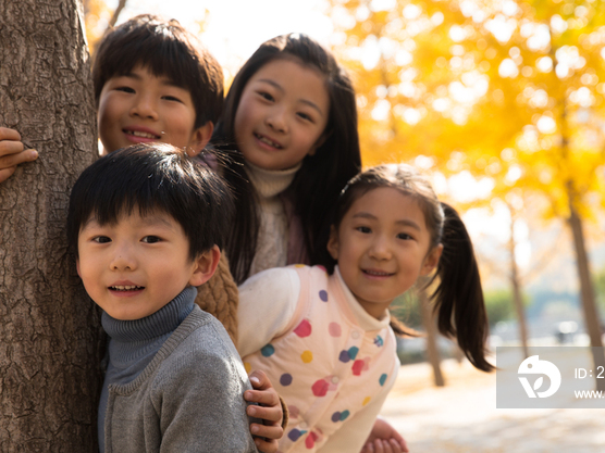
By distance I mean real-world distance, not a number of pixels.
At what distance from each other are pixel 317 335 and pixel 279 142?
0.78 meters

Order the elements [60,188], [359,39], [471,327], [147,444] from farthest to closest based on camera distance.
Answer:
[359,39], [471,327], [60,188], [147,444]

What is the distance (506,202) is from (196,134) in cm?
938

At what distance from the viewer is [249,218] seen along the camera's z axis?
2381 mm

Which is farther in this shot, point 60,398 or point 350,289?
point 350,289

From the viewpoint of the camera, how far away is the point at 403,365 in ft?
63.2

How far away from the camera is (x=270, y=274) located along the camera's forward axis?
7.15ft

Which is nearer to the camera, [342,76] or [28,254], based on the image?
[28,254]

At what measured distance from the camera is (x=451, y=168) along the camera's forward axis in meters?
8.79

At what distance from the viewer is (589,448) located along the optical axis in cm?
559

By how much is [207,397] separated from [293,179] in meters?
1.43

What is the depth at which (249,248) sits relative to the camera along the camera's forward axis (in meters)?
2.37

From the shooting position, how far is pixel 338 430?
8.06 feet

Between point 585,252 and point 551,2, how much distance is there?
3.35m

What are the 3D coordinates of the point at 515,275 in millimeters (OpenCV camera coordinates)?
(4990, 1149, 14412)

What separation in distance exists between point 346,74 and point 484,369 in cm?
148

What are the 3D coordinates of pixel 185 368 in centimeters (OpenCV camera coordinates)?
(-25, 31, 136)

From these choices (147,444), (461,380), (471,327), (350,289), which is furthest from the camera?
(461,380)

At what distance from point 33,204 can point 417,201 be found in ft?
4.61

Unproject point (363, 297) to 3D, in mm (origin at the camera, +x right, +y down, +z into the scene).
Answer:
(228, 262, 2300)

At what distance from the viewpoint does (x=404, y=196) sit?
2.39 metres

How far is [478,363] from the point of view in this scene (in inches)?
112

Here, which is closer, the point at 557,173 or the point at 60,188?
the point at 60,188
